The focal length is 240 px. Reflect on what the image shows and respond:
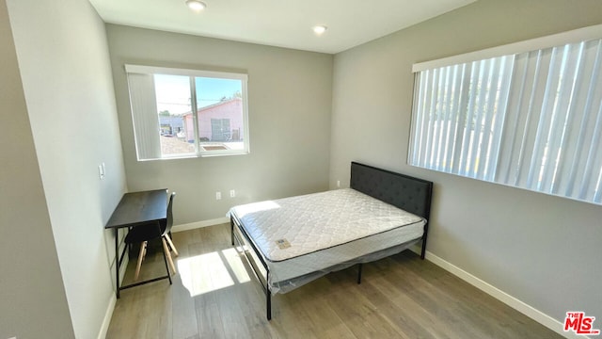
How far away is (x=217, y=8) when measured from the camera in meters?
2.28

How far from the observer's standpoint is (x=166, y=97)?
3092 mm

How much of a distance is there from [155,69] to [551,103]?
12.6 feet

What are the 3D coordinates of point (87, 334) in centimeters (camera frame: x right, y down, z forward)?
(-131, 101, 147)

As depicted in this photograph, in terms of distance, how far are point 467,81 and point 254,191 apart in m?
3.02

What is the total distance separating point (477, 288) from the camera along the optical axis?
2299 millimetres

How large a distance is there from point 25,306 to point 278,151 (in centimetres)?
307

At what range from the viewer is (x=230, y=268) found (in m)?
2.58

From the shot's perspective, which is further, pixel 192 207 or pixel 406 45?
pixel 192 207

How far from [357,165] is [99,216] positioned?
298 centimetres

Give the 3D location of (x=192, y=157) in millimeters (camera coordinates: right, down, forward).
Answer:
(-1499, -162, 3312)

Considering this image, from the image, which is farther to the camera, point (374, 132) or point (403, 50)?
point (374, 132)

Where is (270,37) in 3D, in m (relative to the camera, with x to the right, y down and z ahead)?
(-0.39, -1.71, 3.10)

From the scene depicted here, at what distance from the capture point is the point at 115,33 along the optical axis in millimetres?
2684

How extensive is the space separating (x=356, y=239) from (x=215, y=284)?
1.42 metres

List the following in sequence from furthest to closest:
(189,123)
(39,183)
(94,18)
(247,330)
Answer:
(189,123) → (94,18) → (247,330) → (39,183)

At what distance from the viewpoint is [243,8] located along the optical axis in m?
2.25

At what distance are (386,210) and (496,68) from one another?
1.70 meters

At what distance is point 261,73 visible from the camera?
11.6 feet

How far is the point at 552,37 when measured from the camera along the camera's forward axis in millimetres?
1684

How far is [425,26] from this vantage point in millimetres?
2541

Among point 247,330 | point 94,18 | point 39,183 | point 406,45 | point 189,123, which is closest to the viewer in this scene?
point 39,183
